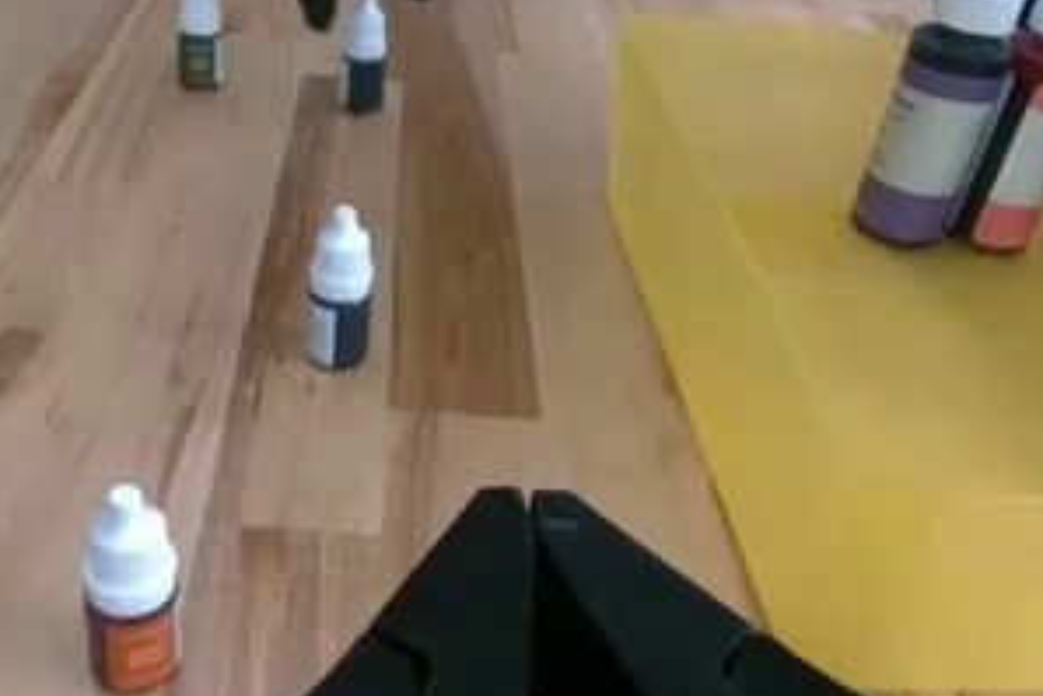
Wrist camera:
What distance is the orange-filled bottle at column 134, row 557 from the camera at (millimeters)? I'd say 225 mm.
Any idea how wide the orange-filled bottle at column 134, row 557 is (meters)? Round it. Maybe 0.02 m.
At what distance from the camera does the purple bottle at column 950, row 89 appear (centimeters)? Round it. 40 cm from the camera.
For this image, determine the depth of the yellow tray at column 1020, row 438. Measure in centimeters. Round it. Looks like 34 cm.
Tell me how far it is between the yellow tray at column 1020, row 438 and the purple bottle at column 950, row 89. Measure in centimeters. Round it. I'd say 13 cm.
